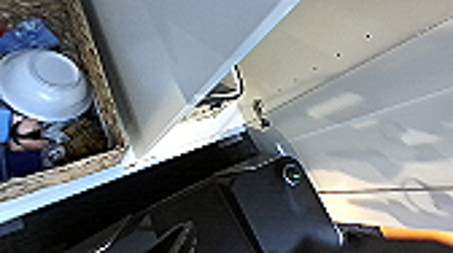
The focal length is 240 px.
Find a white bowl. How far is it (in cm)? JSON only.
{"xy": [44, 84], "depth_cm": 51.2}
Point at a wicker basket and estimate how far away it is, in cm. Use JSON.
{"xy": [101, 87], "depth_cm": 52.2}
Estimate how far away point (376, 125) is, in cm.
52.0
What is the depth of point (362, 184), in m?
0.608
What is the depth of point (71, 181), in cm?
59.0
